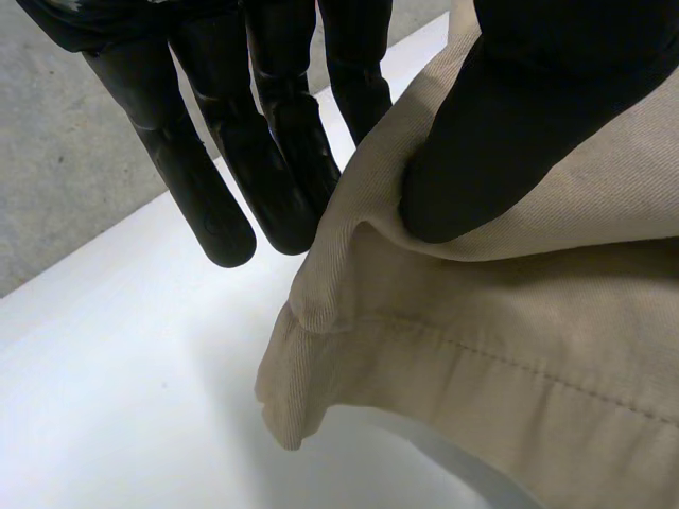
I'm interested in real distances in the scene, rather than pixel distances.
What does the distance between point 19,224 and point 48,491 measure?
0.41m

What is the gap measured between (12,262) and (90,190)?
12.6 cm

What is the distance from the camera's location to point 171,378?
0.24 m

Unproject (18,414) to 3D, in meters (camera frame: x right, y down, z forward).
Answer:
(-0.218, 0.106, 0.279)

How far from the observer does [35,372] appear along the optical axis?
0.32 meters

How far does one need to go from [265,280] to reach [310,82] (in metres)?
0.48

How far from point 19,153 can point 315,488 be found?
528 millimetres

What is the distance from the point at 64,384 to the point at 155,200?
0.33 metres

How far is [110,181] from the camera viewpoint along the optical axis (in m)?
0.54

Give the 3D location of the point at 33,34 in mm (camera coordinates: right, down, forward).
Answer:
(-341, -248, 459)

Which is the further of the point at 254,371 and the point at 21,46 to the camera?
the point at 21,46

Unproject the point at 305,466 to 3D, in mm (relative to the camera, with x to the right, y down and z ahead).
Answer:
(-15, 86, 172)

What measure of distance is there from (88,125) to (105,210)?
107mm

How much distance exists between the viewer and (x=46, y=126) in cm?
48.7

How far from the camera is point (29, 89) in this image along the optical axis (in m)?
0.47

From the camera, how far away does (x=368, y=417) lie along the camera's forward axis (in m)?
0.18

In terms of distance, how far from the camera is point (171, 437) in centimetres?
20.9

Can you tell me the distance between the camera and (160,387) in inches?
9.53

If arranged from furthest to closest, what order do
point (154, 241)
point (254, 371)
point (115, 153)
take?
point (115, 153) → point (154, 241) → point (254, 371)

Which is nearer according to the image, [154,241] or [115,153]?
[154,241]

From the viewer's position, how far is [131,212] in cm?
56.3

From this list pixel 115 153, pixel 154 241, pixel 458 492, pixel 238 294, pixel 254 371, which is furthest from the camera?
pixel 115 153

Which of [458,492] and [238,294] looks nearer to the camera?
[458,492]
